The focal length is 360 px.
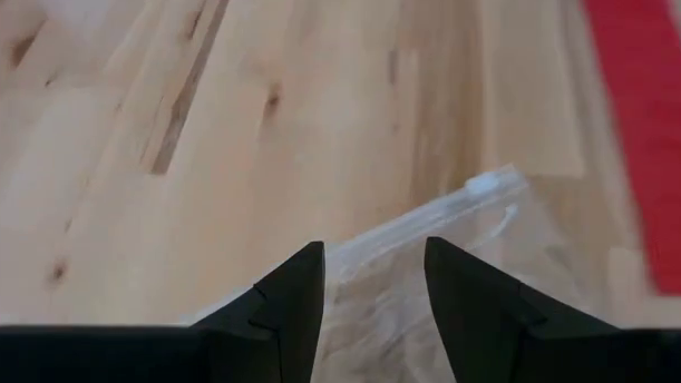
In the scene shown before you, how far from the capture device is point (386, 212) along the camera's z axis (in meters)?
0.184

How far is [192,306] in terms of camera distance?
17.1cm

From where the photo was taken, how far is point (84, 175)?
0.680 ft

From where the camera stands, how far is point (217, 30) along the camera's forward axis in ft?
0.814

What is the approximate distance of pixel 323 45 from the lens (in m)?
0.235

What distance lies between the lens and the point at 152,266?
18.1 cm

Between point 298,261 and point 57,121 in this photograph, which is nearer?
point 298,261

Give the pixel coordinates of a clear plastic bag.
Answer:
(396, 276)

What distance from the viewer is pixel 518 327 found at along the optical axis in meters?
0.060

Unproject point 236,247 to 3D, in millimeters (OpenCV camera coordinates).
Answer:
(-52, 28, 182)

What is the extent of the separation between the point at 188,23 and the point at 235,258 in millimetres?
176

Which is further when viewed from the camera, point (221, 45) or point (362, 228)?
point (221, 45)

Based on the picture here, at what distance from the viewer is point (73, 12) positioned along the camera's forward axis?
26.7 cm

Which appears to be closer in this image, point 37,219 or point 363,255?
point 363,255

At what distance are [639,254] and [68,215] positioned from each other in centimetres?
29.1

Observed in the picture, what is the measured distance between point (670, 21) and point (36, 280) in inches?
15.42

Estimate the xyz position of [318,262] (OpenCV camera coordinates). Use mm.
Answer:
(-5, 17, 88)

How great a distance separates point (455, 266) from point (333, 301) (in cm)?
9.4
